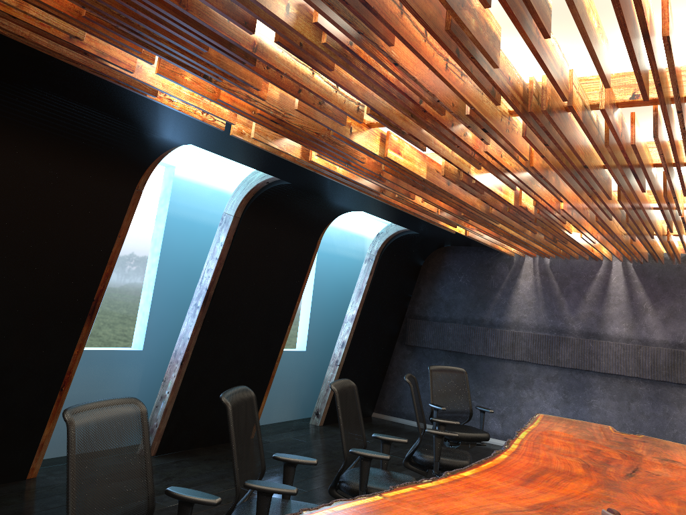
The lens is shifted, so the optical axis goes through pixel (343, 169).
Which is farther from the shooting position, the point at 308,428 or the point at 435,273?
the point at 435,273

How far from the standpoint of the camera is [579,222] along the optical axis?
6.19 metres

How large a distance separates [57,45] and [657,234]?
19.6ft

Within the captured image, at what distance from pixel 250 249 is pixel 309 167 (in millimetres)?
2178

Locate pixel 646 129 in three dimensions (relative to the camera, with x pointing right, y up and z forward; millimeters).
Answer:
(2621, 341, 5080)

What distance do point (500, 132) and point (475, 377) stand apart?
23.4ft

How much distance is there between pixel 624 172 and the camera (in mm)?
4128

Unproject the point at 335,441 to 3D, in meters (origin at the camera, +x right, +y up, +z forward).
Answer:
(-0.11, -3.74, 8.07)

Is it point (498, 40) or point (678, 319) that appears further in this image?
point (678, 319)

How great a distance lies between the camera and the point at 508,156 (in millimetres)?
4393

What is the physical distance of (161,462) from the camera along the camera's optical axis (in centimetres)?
620

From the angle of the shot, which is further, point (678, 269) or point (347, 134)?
point (678, 269)

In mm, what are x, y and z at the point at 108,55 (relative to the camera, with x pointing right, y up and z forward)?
(-1241, 600, 3115)

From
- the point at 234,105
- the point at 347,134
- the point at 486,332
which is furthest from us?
the point at 486,332

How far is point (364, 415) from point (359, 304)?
2310mm

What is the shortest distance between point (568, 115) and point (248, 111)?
1.98 metres

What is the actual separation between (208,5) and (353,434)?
11.6ft

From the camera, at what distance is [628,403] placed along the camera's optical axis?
329 inches

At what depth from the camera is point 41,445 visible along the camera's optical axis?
5286 millimetres

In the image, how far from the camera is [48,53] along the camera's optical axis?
3119 millimetres

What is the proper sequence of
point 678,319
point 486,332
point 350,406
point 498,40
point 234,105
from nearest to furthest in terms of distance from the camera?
1. point 498,40
2. point 234,105
3. point 350,406
4. point 678,319
5. point 486,332

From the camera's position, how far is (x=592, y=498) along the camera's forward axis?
3611mm

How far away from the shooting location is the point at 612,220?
6314 mm
